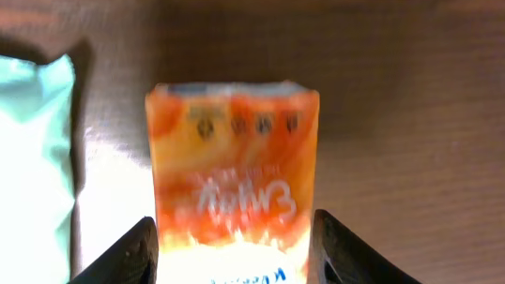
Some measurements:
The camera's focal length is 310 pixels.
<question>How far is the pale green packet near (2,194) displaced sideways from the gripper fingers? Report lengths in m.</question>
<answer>0.070 left</answer>
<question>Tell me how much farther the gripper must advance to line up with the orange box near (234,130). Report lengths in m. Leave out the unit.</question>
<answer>0.006</answer>
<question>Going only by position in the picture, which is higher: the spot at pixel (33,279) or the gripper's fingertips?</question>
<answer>the gripper's fingertips</answer>
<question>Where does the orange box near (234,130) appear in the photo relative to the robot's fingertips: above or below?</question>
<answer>above</answer>
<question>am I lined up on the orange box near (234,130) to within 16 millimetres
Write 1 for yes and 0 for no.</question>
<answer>0</answer>
